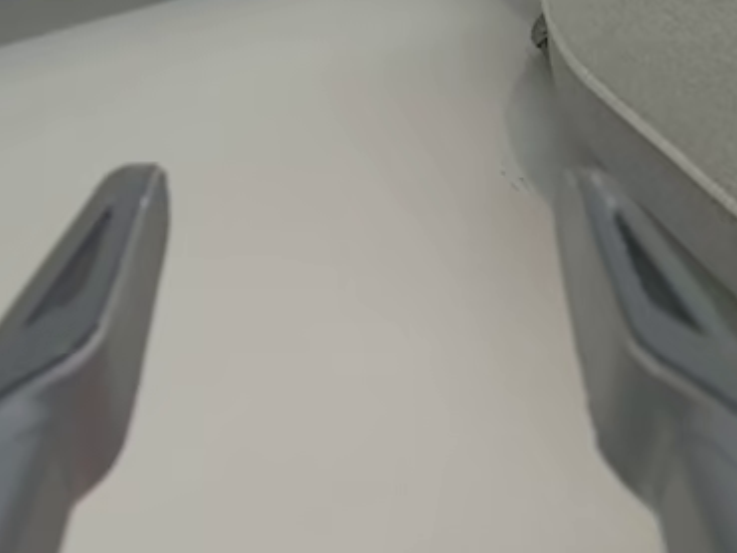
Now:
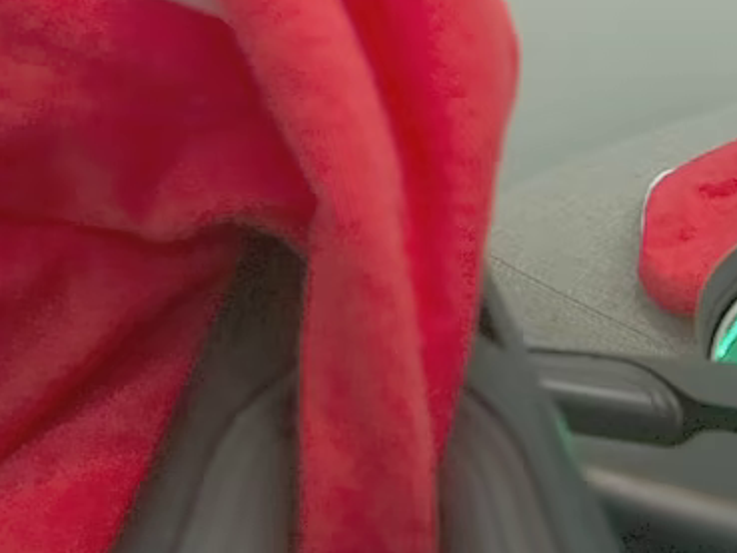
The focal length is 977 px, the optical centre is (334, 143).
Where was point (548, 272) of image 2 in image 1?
out of view
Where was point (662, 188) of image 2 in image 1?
out of view
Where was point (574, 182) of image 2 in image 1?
out of view
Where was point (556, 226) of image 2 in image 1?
out of view
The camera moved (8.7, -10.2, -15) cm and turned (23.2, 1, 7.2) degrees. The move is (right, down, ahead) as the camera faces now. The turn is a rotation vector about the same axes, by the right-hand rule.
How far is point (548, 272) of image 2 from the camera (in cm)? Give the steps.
Same point in image 1: out of view, so can't triangulate
Estimated depth ~ 59.5 cm
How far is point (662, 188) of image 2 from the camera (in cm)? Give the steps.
Same point in image 1: out of view, so can't triangulate
Estimated depth ~ 57.4 cm
